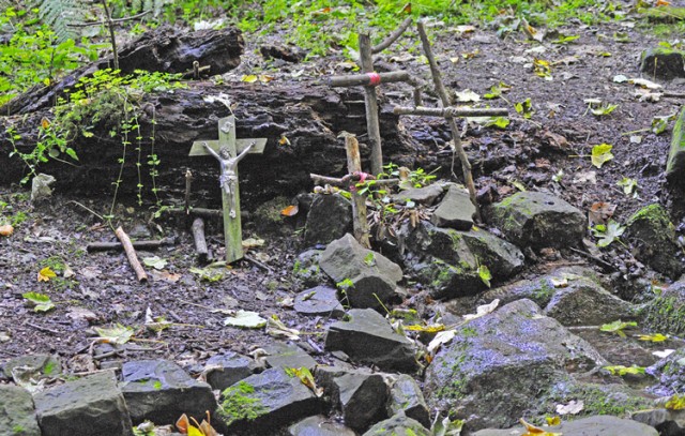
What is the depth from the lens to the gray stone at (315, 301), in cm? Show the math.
Edge pixels: (293, 305), (343, 309)
True span across the view ≈ 37.5 cm
Span in the image = √((343 − 293)² + (309 − 305)²) = 50 px
Focal length ≈ 750 px
Distance from the camera = focal length × true span ÷ span in the image = 750 × 37.5 ÷ 50 = 562.5 cm
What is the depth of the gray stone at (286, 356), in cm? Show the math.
Edge pixels: (265, 358), (317, 363)
True span across the view ≈ 30.7 cm
Span in the image = √((317 − 265)² + (363 − 358)²) = 52 px
Distance from the camera = focal length × true span ÷ span in the image = 750 × 30.7 ÷ 52 = 442.8 cm
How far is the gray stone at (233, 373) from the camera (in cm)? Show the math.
Edge pixels: (206, 382), (251, 358)
True span across the view ≈ 28.6 cm
Span in the image = √((251 − 206)² + (382 − 358)²) = 51 px
Distance from the camera = focal length × true span ÷ span in the image = 750 × 28.6 ÷ 51 = 420.6 cm
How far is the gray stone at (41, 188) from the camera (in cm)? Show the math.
Edge pixels: (40, 173), (40, 200)
True span across the view ≈ 24.1 cm
Span in the image = 200 − 173 = 27 px
Distance from the camera = focal length × true span ÷ span in the image = 750 × 24.1 ÷ 27 = 669.4 cm
